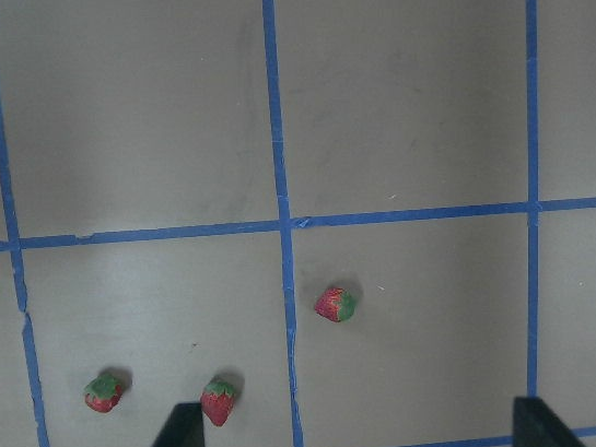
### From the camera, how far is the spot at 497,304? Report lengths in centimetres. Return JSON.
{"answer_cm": 47.3}

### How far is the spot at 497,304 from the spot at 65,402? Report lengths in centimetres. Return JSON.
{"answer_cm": 41.3}

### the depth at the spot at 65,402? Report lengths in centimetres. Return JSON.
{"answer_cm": 47.3}

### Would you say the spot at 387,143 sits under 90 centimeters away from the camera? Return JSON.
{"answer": true}

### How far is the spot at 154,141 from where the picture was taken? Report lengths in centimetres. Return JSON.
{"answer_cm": 44.6}

